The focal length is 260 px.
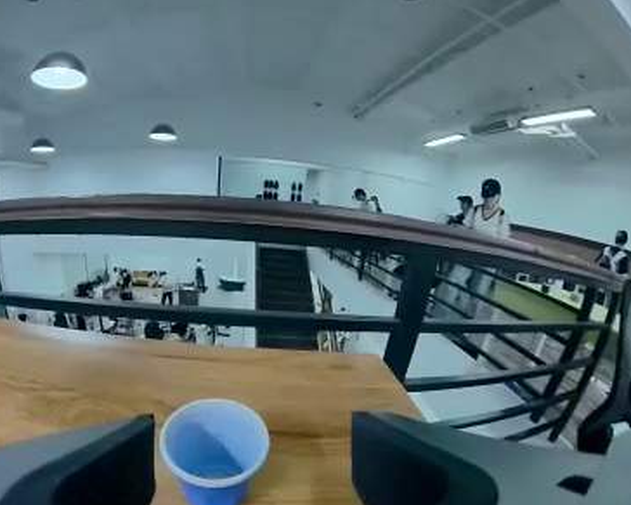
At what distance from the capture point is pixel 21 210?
33.7 centimetres

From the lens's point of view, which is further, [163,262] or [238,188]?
[238,188]

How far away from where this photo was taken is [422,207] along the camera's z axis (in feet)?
22.049

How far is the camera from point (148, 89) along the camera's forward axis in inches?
153.44

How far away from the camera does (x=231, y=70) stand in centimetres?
388.7

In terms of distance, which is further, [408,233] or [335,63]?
[335,63]

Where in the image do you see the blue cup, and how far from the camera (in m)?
[214,455], 0.167 m

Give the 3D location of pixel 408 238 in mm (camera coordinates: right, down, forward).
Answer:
(182, -29, 526)

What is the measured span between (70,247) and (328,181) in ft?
19.050

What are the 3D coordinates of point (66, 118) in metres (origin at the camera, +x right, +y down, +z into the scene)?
(-4.764, -3.005, 3.645)

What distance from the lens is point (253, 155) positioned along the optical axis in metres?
5.258

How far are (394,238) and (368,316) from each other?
197 mm

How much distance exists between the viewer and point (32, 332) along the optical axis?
277 millimetres

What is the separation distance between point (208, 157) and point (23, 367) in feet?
18.147

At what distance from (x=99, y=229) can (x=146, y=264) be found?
201.10 inches

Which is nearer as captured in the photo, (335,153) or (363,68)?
(363,68)

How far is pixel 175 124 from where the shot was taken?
4.535 meters

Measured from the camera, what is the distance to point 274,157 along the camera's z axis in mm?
5386
